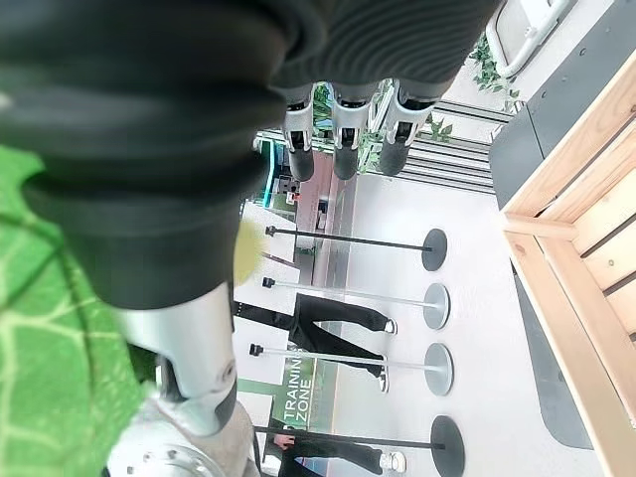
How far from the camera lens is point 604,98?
31.4 centimetres

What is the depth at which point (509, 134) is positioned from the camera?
737 millimetres

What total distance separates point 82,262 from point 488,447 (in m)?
1.885

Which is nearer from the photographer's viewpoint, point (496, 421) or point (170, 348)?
point (170, 348)

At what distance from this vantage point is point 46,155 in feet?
0.165

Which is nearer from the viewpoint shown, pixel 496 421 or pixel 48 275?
pixel 48 275

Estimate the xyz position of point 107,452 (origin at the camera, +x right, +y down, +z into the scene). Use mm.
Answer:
(-61, 62, 98)

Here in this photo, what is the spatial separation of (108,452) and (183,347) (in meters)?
0.053

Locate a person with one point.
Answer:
(319, 319)

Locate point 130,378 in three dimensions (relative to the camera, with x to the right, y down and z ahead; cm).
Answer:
(-5.1, 3.7, 9.4)

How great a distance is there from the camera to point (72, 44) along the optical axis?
4.0 cm

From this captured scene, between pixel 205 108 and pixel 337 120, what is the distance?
0.118m

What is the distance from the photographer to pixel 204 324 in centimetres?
7.8

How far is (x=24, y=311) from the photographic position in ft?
0.260

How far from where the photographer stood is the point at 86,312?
0.084 metres

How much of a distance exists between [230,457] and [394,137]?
0.241m

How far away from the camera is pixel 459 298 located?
1.789m
